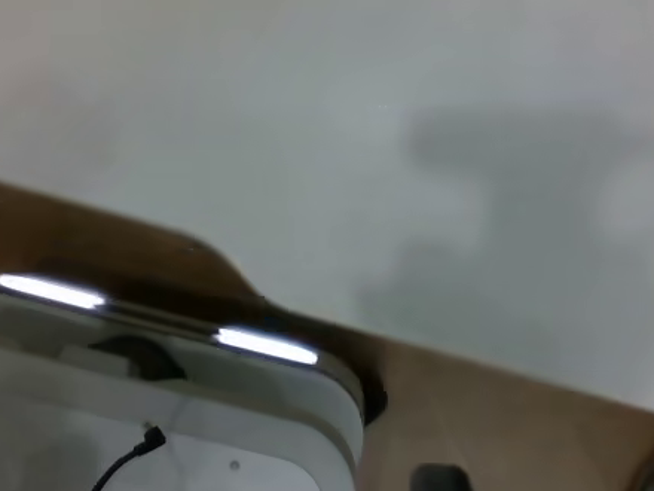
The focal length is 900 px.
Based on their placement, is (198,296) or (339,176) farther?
(198,296)

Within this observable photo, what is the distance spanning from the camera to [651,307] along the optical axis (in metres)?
0.451

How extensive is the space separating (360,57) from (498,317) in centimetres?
14.7

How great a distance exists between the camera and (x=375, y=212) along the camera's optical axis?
456 mm

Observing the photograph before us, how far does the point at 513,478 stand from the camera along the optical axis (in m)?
1.531

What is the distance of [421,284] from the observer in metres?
0.459

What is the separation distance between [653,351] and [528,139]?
0.124 m

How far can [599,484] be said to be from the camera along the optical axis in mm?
1520

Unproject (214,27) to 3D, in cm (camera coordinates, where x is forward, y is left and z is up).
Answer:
(45.0, 5.5, 10.7)

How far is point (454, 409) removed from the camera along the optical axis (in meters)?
1.520

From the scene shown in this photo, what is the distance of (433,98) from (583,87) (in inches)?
2.81

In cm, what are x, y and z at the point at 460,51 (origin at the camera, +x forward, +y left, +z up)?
(44.2, -6.4, 9.4)

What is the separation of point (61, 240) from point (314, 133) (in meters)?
1.107

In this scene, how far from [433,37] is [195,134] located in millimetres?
127

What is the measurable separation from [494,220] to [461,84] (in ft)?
0.227

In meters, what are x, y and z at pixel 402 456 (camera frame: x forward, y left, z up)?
(1.543, -0.129, -0.362)

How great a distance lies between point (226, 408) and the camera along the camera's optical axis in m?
0.760

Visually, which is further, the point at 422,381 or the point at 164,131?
the point at 422,381

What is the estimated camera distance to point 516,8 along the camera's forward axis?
1.434 ft

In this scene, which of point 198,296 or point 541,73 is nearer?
point 541,73

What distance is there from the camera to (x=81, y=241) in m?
1.471
